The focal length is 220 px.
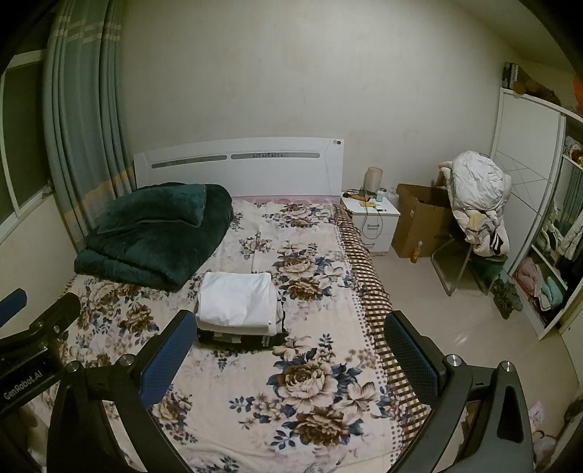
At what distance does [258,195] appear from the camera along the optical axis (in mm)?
2005

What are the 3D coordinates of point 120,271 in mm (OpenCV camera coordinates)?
(-968, 142, 1022)

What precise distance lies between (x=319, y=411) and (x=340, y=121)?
2.017m

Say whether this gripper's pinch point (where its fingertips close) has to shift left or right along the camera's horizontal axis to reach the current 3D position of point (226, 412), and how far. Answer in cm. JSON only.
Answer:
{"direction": "left", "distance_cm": 21.3}

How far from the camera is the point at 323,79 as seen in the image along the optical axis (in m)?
1.474

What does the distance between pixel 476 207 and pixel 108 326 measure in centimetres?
259.2

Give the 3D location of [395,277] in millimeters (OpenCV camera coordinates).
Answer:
(997, 282, 1917)

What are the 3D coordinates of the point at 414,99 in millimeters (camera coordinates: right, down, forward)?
(1185, -1388, 1511)

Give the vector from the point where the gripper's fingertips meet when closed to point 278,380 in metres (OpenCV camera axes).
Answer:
(-0.037, 0.450, 0.587)

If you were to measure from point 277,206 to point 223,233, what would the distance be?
544 mm

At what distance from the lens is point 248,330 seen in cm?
72.8

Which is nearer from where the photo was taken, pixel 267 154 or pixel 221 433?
pixel 221 433

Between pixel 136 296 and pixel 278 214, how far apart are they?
1152mm

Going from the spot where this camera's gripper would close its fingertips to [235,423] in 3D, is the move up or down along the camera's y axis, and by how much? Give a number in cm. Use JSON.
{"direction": "down", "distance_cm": 55.8}

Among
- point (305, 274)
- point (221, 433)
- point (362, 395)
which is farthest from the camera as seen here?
point (305, 274)

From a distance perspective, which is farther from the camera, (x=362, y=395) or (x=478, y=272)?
(x=478, y=272)

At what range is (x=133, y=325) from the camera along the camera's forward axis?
0.835 m

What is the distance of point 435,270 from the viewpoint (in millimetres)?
1972

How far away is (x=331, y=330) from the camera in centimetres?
89.1

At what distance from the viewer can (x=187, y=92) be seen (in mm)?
1482

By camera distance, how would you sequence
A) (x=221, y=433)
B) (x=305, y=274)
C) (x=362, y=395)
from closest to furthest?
1. (x=221, y=433)
2. (x=362, y=395)
3. (x=305, y=274)

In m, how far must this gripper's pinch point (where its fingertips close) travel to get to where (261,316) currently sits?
0.645

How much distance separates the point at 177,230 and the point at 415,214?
1.935 metres

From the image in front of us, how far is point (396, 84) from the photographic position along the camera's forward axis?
4.747 feet

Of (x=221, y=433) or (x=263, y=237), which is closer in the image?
(x=221, y=433)

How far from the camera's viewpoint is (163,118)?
1591 mm

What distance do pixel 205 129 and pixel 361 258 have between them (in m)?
1.676
